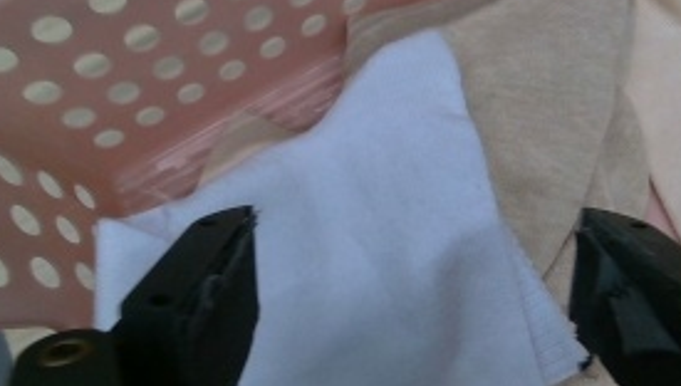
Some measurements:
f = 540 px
which nearer the surface at (80, 107) vs the surface at (449, 251): surface at (449, 251)
sensor-to-surface at (523, 384) distance (inches): 4.8
the surface at (120, 268) depth (inches): 5.2
